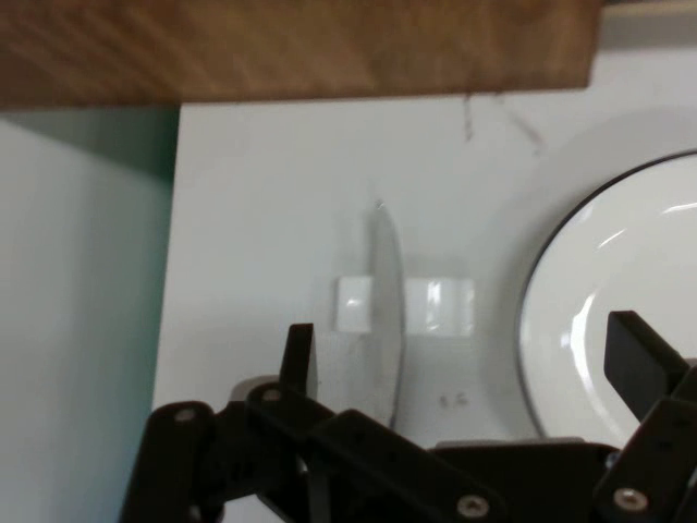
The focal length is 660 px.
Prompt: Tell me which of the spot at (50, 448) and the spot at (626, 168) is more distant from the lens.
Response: the spot at (50, 448)

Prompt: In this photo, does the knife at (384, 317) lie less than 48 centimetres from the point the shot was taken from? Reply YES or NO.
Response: YES

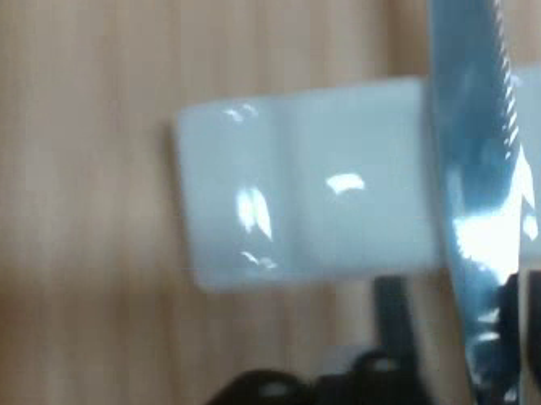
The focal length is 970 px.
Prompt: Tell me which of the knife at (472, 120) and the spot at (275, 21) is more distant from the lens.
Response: the spot at (275, 21)

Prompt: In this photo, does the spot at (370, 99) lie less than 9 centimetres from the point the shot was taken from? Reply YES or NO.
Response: NO

